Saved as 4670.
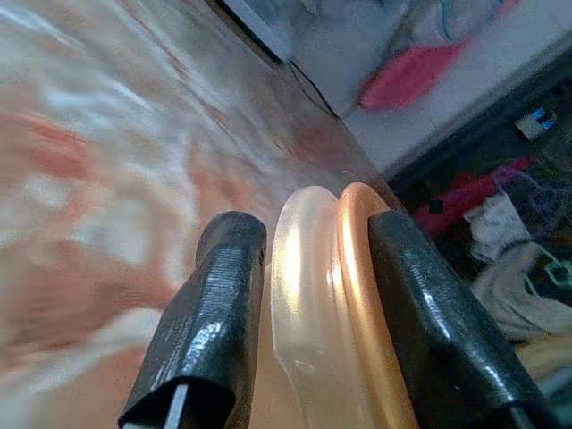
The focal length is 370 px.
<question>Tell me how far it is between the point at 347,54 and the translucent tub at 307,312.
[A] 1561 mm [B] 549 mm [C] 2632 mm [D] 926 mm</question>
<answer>D</answer>
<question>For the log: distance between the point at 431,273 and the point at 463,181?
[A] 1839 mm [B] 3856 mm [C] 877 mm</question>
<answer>C</answer>
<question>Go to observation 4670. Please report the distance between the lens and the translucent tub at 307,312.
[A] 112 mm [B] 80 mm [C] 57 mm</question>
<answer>B</answer>
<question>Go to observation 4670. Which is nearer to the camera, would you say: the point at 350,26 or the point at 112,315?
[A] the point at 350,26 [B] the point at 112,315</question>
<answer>B</answer>
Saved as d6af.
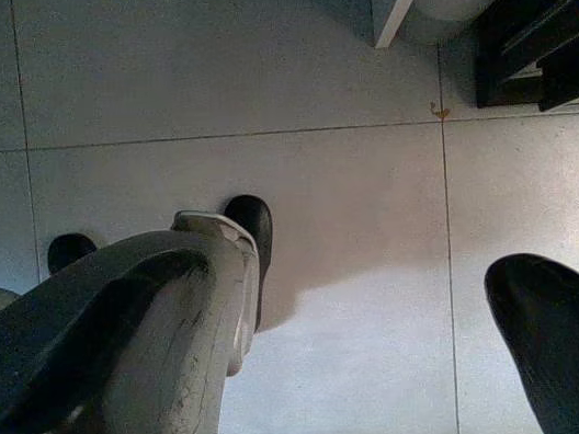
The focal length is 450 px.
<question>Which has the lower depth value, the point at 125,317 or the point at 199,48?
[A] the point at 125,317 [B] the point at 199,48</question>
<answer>A</answer>
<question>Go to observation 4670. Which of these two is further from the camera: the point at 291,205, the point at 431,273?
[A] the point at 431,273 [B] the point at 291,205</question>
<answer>B</answer>
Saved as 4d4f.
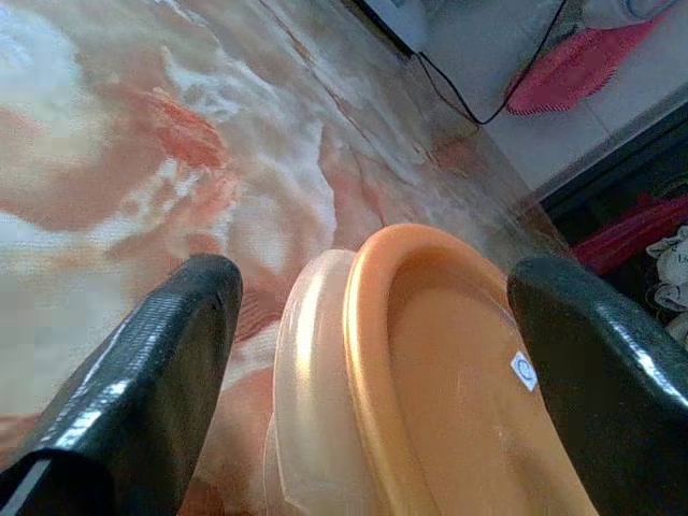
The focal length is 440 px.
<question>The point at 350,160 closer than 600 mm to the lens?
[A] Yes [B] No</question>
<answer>A</answer>
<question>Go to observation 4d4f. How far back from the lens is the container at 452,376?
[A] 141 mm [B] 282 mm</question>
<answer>A</answer>
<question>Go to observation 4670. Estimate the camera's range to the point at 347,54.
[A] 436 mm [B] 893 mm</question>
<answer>B</answer>
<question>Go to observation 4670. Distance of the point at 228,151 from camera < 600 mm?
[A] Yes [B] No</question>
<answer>A</answer>
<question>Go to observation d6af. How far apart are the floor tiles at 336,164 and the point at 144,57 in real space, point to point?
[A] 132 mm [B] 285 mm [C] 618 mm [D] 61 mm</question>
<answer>B</answer>
